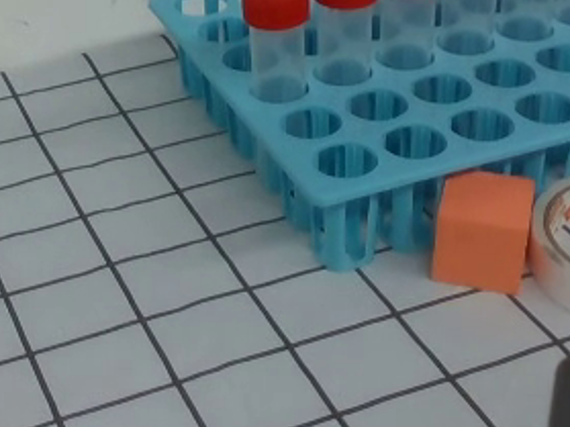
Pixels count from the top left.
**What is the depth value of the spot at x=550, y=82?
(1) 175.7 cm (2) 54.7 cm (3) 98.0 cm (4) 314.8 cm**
2

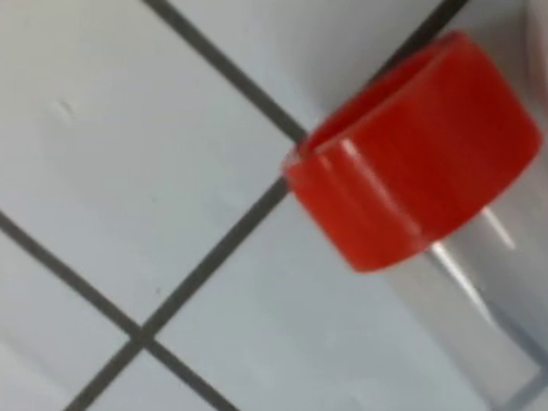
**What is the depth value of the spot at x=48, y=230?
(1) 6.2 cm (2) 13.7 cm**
2

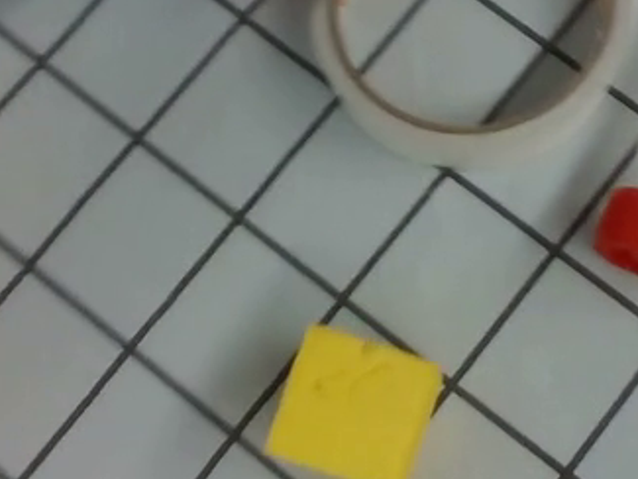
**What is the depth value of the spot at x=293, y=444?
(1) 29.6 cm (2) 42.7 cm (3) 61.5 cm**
1

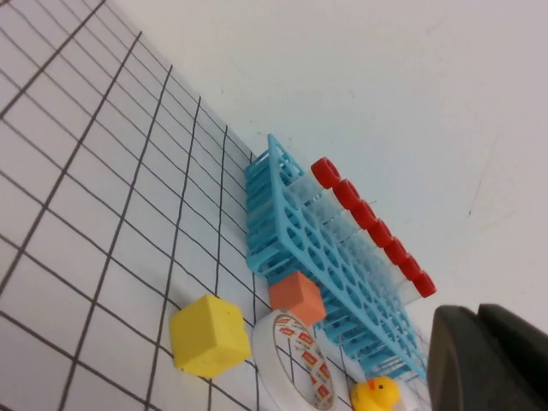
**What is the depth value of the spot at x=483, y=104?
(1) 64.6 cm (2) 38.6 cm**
1

